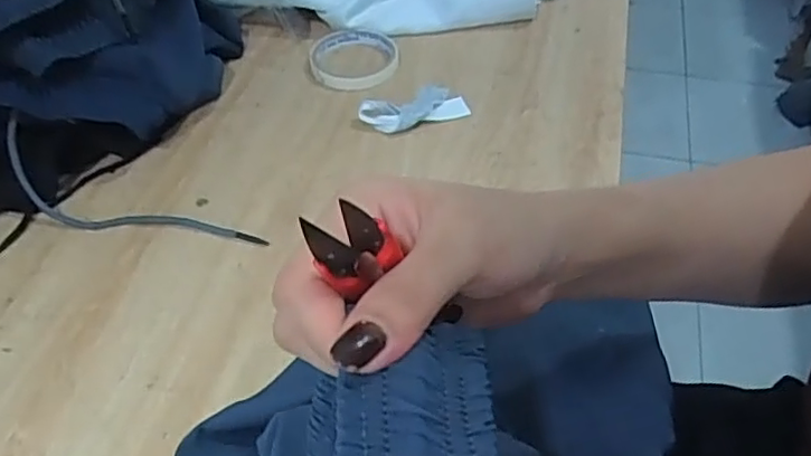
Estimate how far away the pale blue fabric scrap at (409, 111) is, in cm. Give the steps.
Edge pixels: (360, 122), (464, 99)
Physical size: about 9.9 cm
Size in pixels = sqrt((464 - 360)^2 + (122 - 99)^2) = 107 px
Focal length: about 680 px
Distance = focal length * physical size / size in pixels = 680 * 9.9 / 107 = 62.9 cm
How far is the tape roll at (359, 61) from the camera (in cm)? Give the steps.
Edge pixels: (307, 59), (399, 59)
Physical size: about 9.2 cm
Size in pixels = 399 - 307 = 92 px
Distance = focal length * physical size / size in pixels = 680 * 9.2 / 92 = 68.0 cm
